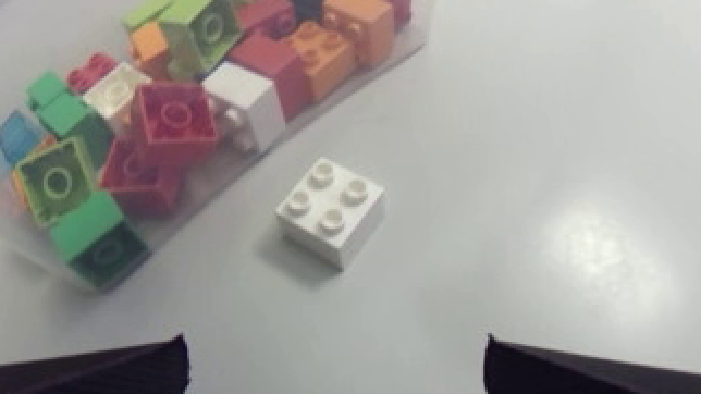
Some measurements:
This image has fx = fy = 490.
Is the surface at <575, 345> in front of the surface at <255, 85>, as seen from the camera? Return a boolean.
true
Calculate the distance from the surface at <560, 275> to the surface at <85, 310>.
approx. 20.4 centimeters
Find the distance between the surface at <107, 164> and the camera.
approx. 16.3 centimeters
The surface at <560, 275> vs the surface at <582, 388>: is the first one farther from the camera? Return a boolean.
true
